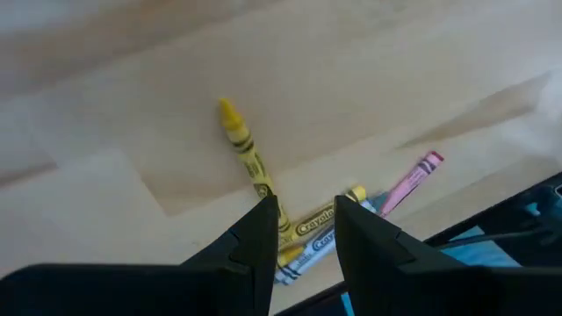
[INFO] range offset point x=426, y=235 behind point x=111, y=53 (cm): 15.5
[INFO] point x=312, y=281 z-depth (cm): 22.2
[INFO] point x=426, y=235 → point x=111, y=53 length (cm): 25.9
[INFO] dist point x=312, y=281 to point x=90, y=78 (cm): 19.8
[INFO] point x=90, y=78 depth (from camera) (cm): 9.4
